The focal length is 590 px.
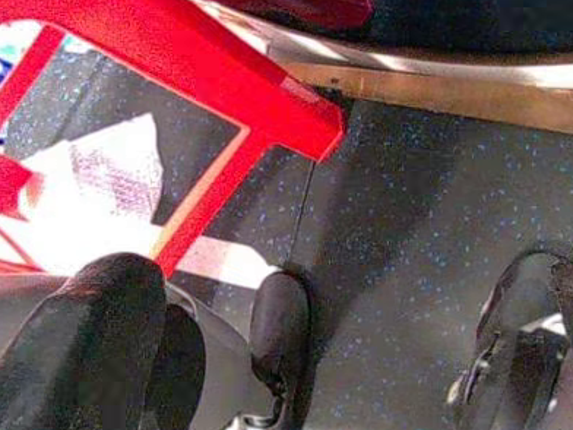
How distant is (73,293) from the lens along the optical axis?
75 millimetres

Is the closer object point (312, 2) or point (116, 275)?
point (116, 275)

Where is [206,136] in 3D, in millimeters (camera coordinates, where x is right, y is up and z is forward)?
(-100, 97, 738)

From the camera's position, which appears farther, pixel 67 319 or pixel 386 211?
pixel 386 211

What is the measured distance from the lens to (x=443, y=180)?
621mm

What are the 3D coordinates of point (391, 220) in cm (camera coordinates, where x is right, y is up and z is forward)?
(11.1, -0.6, 63.6)

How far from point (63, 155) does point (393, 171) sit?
1.546 feet

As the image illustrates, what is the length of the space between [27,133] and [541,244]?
0.705m

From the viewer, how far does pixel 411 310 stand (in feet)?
2.035

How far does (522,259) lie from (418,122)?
0.178 metres

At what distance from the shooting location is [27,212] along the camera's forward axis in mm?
849

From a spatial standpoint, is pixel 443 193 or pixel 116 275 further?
pixel 443 193

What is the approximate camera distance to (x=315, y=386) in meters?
0.658

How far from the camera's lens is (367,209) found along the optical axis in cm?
64.7

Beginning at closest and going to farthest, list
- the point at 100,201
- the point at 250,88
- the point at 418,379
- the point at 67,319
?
1. the point at 67,319
2. the point at 250,88
3. the point at 418,379
4. the point at 100,201

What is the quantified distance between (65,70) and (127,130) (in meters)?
0.149

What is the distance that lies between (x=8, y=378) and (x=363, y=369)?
60.5cm

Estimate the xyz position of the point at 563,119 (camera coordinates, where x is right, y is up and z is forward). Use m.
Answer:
(0.294, 0.101, 0.639)

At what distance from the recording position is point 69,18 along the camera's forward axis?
37.3cm

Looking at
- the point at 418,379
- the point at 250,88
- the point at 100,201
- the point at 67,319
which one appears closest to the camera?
the point at 67,319

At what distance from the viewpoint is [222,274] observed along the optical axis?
71.3 cm

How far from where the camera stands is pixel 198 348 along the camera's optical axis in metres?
0.343

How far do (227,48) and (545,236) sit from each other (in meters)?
0.353
